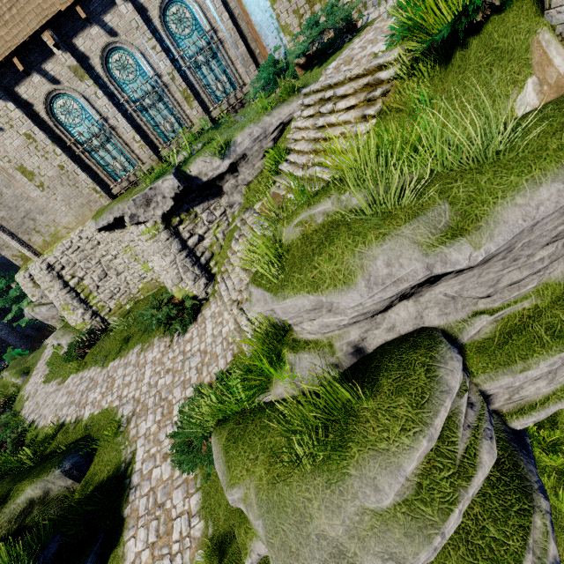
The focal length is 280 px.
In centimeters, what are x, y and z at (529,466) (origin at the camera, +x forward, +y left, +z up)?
(321, -281, -210)

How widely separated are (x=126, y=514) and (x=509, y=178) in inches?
377

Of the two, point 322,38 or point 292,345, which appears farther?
point 322,38

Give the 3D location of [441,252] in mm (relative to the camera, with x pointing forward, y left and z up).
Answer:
(2938, -1666, 308)

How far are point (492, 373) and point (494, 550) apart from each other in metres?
1.69

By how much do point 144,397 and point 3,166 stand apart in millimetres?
12062

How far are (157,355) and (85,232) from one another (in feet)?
27.0

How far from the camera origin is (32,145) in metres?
12.1

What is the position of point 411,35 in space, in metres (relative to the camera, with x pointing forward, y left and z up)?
(4.84, -2.21, 4.22)

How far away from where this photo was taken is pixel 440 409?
294 cm

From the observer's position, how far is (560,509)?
3686mm

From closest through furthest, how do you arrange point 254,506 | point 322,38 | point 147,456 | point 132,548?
point 254,506, point 132,548, point 147,456, point 322,38

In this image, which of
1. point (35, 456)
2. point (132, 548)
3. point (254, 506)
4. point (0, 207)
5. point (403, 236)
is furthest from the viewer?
point (0, 207)

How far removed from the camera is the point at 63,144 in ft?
40.7

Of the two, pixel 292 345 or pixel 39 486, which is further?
pixel 39 486

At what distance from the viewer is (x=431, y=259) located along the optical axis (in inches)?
117

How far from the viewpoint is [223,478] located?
3873 mm

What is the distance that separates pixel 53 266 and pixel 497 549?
18.0m

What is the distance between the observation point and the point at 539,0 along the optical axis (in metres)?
3.74

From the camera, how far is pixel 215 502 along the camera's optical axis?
5730mm

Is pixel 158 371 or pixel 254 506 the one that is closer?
pixel 254 506

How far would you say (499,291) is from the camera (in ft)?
12.0

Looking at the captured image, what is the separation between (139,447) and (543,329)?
923cm
